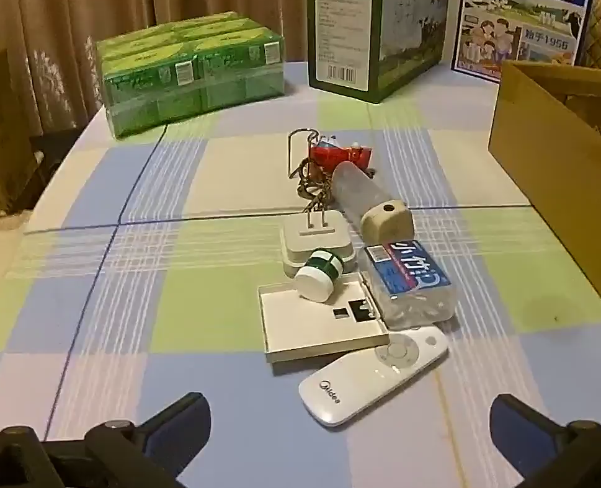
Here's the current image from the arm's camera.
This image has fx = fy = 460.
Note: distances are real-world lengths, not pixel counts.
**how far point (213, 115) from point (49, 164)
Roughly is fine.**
roughly 110 cm

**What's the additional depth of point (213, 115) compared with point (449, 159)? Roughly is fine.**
My estimate is 11 cm.

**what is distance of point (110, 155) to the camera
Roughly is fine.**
Maybe 59 cm.

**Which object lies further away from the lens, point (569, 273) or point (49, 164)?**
Point (49, 164) is further away.

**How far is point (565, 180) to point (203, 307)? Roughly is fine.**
Looks like 36 cm.

